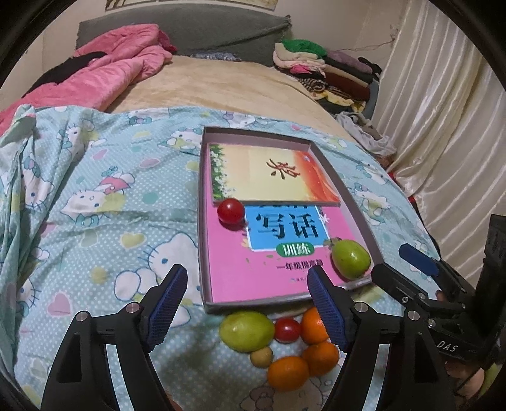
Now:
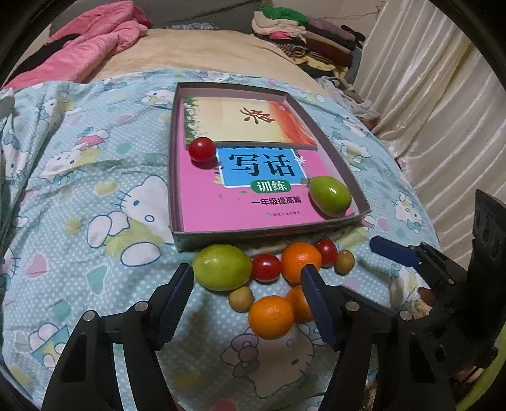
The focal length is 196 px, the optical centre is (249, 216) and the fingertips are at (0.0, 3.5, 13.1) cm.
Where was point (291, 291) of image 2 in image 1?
[307, 348]
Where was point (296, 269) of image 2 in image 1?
[314, 331]
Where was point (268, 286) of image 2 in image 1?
[287, 345]
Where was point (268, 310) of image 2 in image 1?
[285, 366]
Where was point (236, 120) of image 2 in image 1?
[263, 175]
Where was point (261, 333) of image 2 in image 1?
[277, 385]
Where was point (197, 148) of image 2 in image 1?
[226, 210]
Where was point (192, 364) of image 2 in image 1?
[213, 410]
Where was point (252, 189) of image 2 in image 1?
[278, 253]
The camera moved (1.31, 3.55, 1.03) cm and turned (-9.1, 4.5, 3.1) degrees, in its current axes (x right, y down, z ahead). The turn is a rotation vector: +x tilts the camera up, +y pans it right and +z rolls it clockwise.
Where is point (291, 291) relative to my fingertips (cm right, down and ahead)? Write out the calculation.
In image 1: (307, 348)
Lens distortion: too large to triangulate
Depth by eye ≈ 17.1 cm
Right of the camera ≈ 4.0 cm
Down from the camera ≈ 7.0 cm
Offset = (right, down, depth) − fingertips = (4.0, 7.0, 17.1) − (0.0, 3.5, 13.1) = (4.0, 3.5, 4.0) cm
Between the fingers? no
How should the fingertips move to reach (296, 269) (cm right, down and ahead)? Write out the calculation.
In image 1: (314, 331)
Lens distortion: too large to triangulate
Depth by eye ≈ 17.1 cm
Right of the camera ≈ 4.3 cm
Down from the camera ≈ 4.9 cm
Offset = (right, down, depth) − fingertips = (4.3, 4.9, 17.1) − (0.0, 3.5, 13.1) = (4.3, 1.4, 4.0) cm
Between the fingers? no
